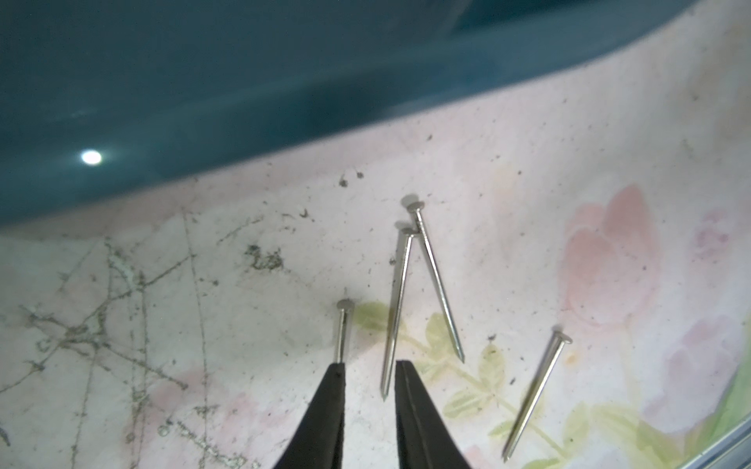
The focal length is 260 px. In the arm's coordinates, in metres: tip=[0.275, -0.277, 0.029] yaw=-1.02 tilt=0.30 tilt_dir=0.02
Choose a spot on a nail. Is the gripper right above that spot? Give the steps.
Nail: pixel (415, 206)
Spot straight below the gripper: (366, 348)
Offset right in the image ≈ 0.019 m
Offset up in the image ≈ 0.056 m
Image right, in the arm's axes = (cos(yaw), sin(yaw)) = (cos(-1.02), sin(-1.02)) = (0.523, -0.852)
Image up, in the arm's axes = (-sin(yaw), cos(yaw)) = (0.852, 0.523)
Move = offset right × image right + offset up × image up = 0.019 × (0.523, -0.852) + 0.056 × (0.852, 0.523) = (0.058, 0.013) m
New position = tip + move = (0.275, -0.277) + (0.058, 0.013) = (0.333, -0.264) m
Distance to move = √(0.058² + 0.013²) = 0.059 m
Lined up (within 0.02 m)? 0.059 ≥ 0.02, so no
